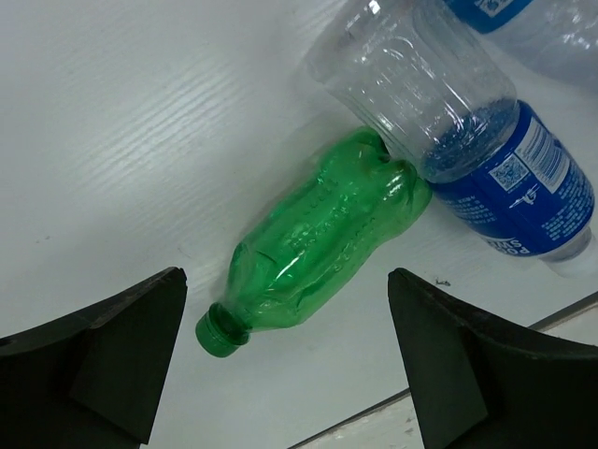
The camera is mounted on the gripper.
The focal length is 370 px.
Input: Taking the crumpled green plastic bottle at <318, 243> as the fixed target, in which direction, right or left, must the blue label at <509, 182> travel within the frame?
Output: Left.
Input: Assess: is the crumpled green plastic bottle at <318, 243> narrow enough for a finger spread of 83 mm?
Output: Yes.
